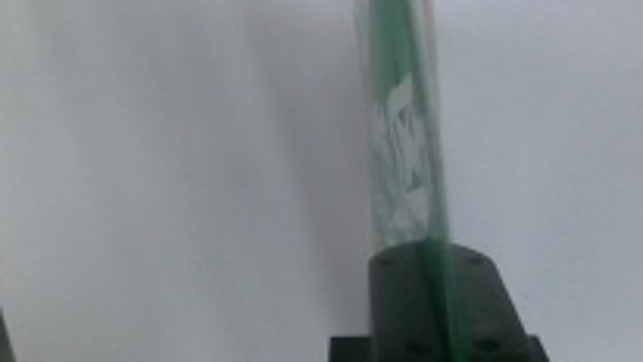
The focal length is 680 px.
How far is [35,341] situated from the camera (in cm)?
29.0

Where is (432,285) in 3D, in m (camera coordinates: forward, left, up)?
(0.097, -0.016, -0.015)

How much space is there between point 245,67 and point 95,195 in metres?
0.08

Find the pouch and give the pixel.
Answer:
(404, 120)

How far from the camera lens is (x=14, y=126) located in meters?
0.29

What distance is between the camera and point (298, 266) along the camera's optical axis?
0.27 m

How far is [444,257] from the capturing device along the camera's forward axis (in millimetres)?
104

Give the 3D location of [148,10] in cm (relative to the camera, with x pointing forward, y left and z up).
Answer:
(28.0, 6.7, 6.6)

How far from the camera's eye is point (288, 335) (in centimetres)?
26.8

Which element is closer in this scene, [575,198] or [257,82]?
[575,198]

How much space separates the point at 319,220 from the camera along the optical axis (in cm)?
26.6

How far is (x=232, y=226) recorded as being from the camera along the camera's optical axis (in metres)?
0.27

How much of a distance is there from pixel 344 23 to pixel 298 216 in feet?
0.25

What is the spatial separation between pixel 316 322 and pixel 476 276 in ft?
0.56

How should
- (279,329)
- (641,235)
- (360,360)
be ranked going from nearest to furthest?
(360,360)
(641,235)
(279,329)

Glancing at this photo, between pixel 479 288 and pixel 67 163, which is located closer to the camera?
pixel 479 288

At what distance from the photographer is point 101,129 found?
28.4 centimetres

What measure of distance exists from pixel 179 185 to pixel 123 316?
0.06m
